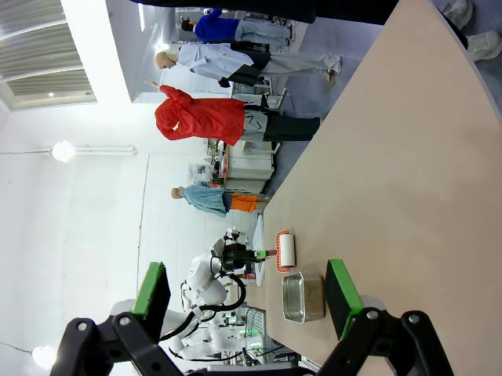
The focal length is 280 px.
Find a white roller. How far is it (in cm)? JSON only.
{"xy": [286, 239], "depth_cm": 86.4}
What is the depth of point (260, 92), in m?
4.188
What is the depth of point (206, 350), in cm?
187.8
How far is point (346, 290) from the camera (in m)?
0.111
